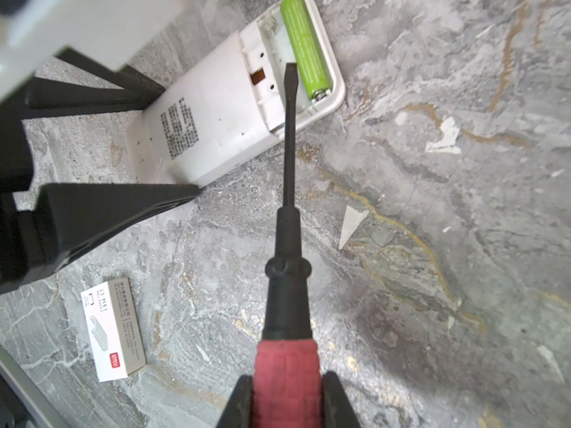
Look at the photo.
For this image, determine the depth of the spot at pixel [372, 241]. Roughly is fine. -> The spot at pixel [372, 241] sits about 5 inches away.
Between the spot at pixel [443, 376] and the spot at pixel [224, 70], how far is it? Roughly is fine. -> My estimate is 6 inches.
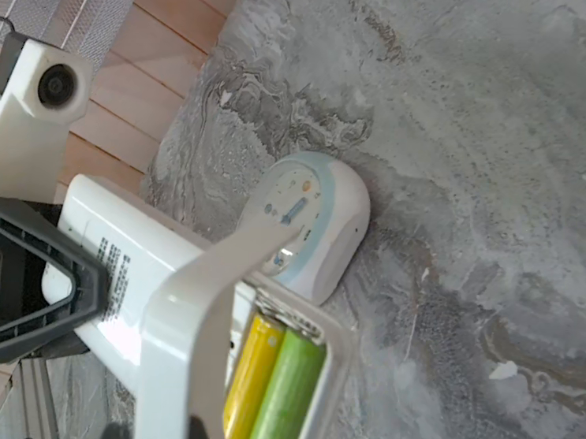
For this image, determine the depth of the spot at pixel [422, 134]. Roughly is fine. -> The spot at pixel [422, 134] sits about 15 inches away.
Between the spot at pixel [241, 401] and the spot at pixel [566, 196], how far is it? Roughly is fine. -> My estimate is 8 inches.
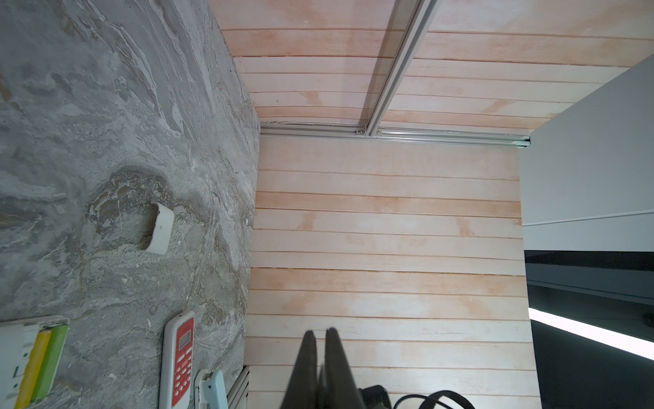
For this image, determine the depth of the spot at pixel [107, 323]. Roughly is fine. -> The spot at pixel [107, 323] sits about 9 inches away.
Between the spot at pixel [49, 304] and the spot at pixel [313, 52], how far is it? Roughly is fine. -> My estimate is 22 inches.
